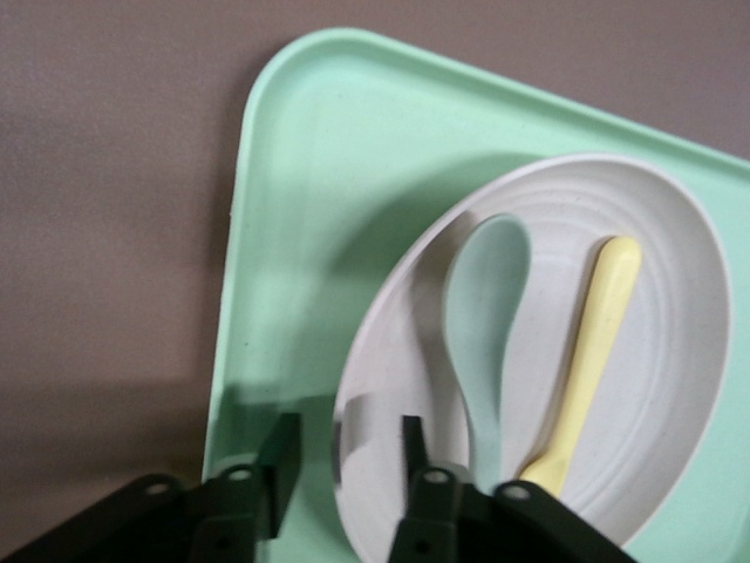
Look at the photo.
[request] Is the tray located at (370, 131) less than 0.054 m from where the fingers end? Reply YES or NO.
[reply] NO
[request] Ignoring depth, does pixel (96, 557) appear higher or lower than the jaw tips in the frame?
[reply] lower
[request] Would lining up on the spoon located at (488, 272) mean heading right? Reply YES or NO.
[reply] YES
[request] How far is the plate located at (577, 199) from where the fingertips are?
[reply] 135 mm
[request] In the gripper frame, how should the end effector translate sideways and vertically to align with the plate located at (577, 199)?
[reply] 91 mm right; 95 mm up
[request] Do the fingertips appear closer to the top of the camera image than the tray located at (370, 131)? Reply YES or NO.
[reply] NO
